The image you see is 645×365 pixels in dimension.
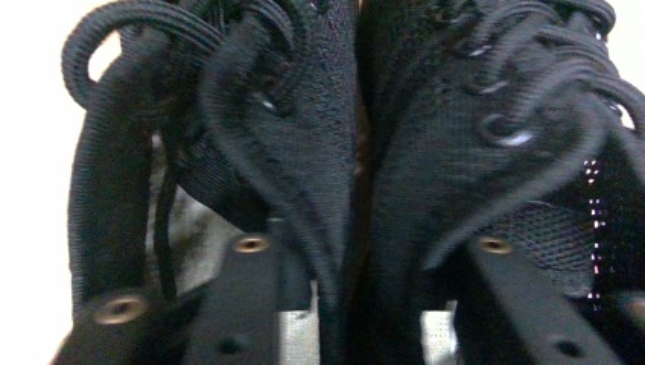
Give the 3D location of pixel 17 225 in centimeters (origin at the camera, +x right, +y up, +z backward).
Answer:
(-15.2, -2.1, -16.3)

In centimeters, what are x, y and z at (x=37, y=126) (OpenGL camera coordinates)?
(-14.8, 2.9, -17.0)

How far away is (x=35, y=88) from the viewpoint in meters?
0.172

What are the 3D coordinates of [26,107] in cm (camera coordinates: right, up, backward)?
(-15.5, 4.0, -17.1)

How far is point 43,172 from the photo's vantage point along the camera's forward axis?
167mm

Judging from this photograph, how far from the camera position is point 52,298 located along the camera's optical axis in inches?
6.26

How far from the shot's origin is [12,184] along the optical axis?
0.166 metres

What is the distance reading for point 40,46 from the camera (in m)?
0.175

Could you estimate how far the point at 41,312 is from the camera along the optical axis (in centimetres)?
15.8

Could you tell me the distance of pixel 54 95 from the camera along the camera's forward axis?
17.2 cm

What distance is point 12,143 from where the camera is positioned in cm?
16.9

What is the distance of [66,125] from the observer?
0.558ft
